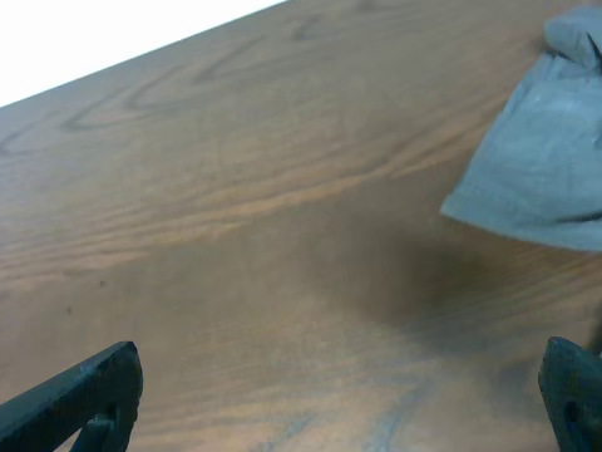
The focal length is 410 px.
Question: Say the depth of the surface at (526, 210).
A. 6.6 in
B. 11.8 in
Answer: B. 11.8 in

Question: Is the surface at (236, 117) nearer the camera than the surface at (527, 425), or is it the reverse?
A. the surface at (236, 117)
B. the surface at (527, 425)
Answer: B. the surface at (527, 425)

Question: What's the depth to the surface at (376, 348)?
A. 11.8 in
B. 8.4 in
C. 16.5 in
Answer: A. 11.8 in

